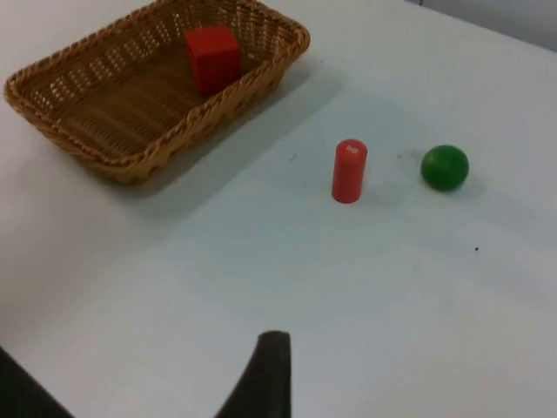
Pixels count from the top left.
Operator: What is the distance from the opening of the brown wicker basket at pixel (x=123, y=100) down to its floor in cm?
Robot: Around 5.2cm
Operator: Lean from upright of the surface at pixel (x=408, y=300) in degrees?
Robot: Around 90 degrees
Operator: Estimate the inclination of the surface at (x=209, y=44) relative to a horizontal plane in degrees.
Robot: Around 1 degree
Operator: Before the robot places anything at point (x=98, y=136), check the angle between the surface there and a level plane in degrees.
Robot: Around 2 degrees
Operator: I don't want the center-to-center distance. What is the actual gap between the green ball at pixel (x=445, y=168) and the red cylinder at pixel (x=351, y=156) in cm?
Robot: Around 6.2cm
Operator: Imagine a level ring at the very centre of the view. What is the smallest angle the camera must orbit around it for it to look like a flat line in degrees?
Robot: Around 49 degrees
